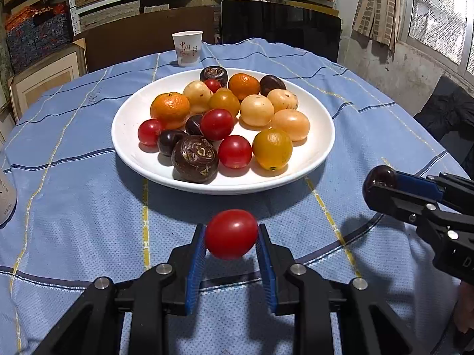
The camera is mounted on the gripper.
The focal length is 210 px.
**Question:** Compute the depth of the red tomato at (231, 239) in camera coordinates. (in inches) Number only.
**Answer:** 4.1

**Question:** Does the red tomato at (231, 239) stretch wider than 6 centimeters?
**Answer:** no

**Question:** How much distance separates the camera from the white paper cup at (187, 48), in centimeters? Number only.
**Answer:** 39.4

